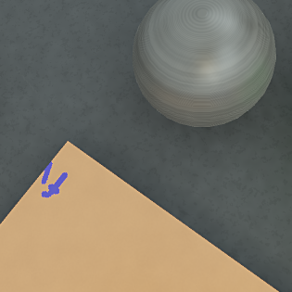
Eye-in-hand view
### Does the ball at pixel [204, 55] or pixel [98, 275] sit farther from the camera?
Pixel [98, 275].

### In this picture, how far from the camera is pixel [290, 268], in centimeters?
15.6 centimeters.

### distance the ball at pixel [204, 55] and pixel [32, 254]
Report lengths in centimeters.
9.7 centimeters.

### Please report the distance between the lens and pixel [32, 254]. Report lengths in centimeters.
15.7 centimeters.

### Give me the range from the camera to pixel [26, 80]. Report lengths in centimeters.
19.7 centimeters.

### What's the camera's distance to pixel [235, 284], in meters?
0.145 meters.

